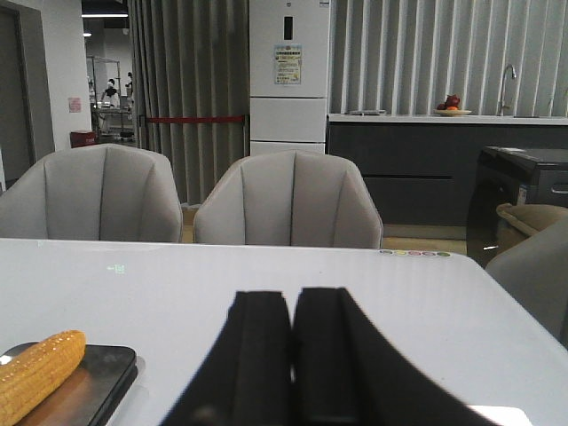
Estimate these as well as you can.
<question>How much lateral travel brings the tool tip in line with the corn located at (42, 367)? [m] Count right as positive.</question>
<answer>-0.209</answer>
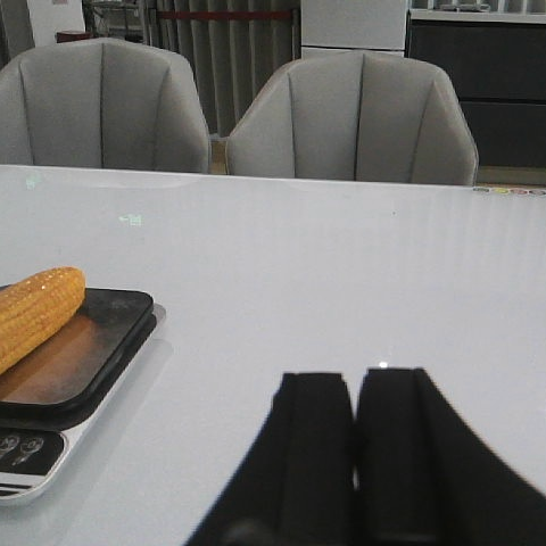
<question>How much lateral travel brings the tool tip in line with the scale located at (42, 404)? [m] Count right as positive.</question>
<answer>-0.181</answer>
